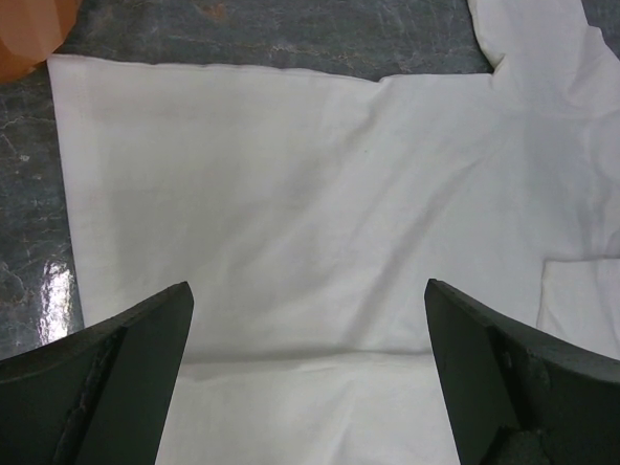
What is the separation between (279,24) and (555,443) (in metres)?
0.332

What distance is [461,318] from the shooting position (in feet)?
0.369

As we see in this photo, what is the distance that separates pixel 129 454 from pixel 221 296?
19.6 cm

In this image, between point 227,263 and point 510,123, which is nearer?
point 227,263

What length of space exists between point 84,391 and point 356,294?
0.273 metres

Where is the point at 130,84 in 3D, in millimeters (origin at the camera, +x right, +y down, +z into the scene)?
(-120, -99, 276)

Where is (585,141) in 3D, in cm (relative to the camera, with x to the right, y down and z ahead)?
(33.0, -10.8, 48.6)

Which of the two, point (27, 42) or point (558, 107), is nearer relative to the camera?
point (27, 42)

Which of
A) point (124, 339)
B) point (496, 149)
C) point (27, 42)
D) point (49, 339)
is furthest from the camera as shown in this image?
point (496, 149)

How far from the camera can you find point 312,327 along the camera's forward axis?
320 mm

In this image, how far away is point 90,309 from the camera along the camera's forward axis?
258mm

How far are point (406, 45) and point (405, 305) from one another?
23.7 cm

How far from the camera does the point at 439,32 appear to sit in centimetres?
39.7

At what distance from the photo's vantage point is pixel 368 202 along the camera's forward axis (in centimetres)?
34.8

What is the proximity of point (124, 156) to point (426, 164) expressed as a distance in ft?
0.827

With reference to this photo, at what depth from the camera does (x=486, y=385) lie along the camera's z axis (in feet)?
0.315

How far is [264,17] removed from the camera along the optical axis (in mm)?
320

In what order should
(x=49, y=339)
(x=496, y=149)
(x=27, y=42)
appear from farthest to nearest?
1. (x=496, y=149)
2. (x=49, y=339)
3. (x=27, y=42)

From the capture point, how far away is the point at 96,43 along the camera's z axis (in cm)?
26.9

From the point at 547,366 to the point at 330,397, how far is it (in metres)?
0.273

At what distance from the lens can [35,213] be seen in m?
0.249

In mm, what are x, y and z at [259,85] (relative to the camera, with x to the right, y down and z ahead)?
(-39, -112, 315)

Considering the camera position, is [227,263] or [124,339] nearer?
[124,339]
